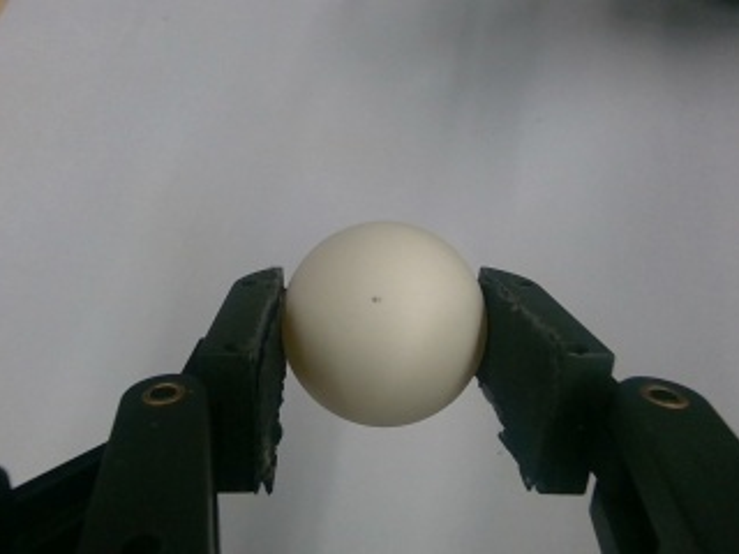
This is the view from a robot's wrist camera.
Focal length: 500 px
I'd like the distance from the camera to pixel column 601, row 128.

29.2 cm.

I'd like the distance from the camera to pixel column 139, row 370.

23.7 cm.

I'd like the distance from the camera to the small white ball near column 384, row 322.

7.2 cm.

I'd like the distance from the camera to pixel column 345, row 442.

22.4 cm.

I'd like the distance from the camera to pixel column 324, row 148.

28.8 cm.

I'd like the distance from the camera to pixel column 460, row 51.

31.6 cm.

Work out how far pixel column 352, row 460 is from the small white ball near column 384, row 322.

16.6 cm.

